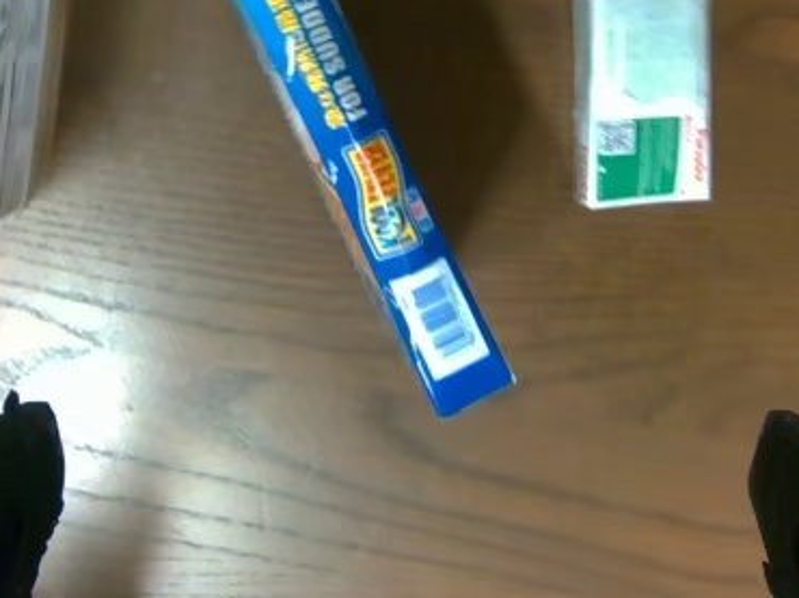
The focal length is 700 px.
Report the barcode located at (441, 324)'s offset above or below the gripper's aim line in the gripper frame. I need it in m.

down: 0.046 meters

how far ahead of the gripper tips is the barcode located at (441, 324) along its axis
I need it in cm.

approx. 10.1 centimeters

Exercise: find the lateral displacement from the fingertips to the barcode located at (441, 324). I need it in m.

right: 0.010 meters

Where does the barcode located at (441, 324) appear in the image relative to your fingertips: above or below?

above

